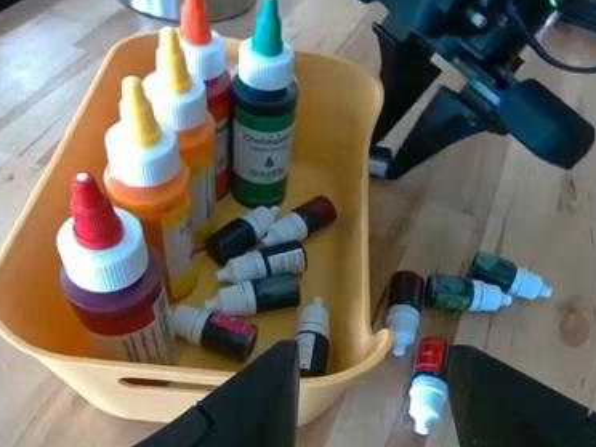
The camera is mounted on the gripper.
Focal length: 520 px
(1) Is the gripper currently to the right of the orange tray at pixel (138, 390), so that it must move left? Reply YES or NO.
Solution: YES
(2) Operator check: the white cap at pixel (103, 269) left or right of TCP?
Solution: left
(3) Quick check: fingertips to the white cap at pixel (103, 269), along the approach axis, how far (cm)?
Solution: 6.3 cm
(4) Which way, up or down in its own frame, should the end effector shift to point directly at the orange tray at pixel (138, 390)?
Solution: down
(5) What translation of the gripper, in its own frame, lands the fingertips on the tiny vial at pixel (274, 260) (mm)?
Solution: left 44 mm, down 30 mm, forward 168 mm
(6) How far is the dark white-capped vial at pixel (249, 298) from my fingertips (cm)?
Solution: 16.4 cm
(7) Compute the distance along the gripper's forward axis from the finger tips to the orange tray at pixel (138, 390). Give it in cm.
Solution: 6.5 cm
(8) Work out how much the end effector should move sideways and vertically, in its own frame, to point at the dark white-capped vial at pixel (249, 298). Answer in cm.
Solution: left 5.5 cm, down 4.4 cm
